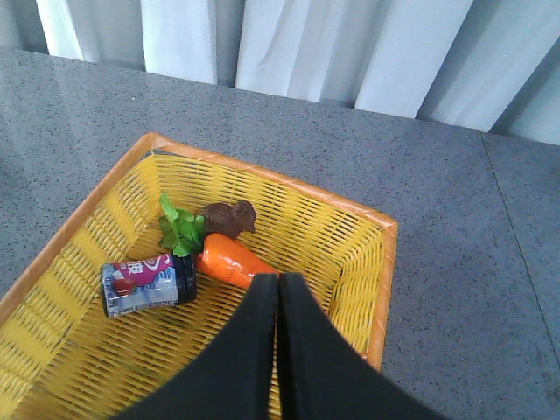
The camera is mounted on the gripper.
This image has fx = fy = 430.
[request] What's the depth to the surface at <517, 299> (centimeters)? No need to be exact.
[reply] 50 centimeters
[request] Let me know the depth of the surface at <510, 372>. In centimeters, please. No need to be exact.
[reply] 44 centimeters
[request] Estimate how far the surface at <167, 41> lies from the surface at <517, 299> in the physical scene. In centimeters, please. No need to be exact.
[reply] 54 centimeters
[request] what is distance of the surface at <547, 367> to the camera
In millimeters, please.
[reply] 451 millimeters
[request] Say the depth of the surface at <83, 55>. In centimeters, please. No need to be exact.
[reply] 61 centimeters
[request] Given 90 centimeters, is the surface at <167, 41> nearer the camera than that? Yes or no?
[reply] yes
